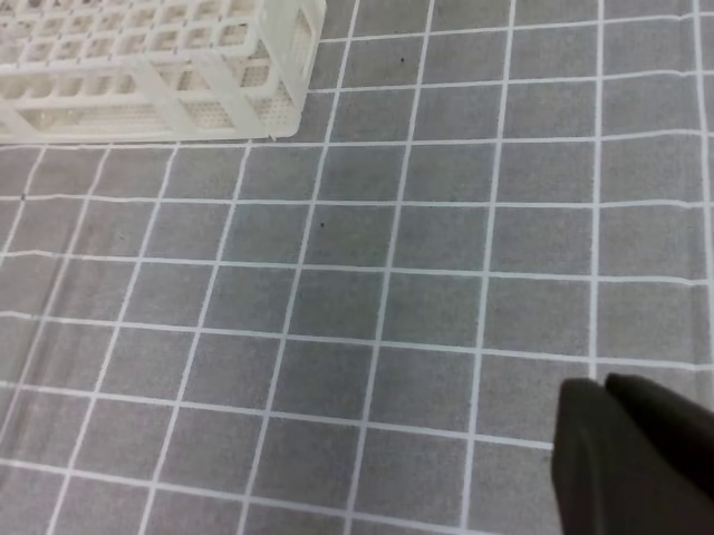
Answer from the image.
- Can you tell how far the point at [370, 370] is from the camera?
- It's 310 mm away.
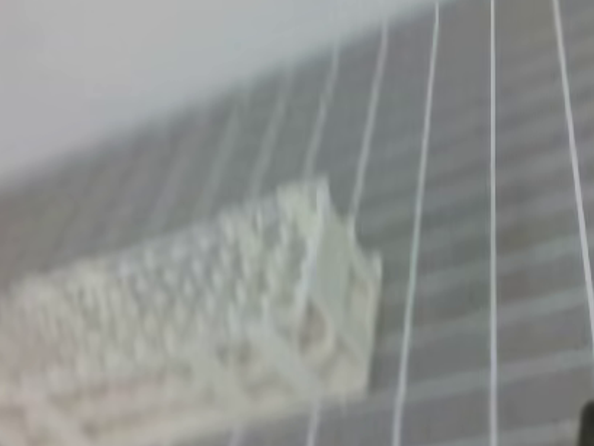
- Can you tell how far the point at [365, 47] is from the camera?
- It's 732 mm away.
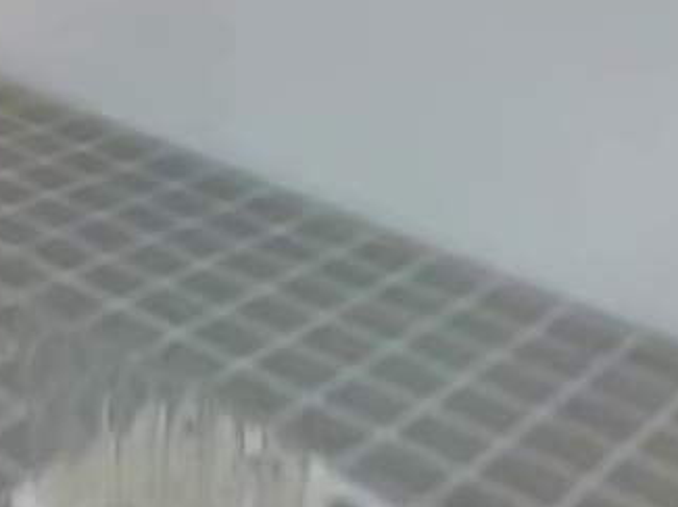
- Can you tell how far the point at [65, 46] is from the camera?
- It's 1020 mm away.
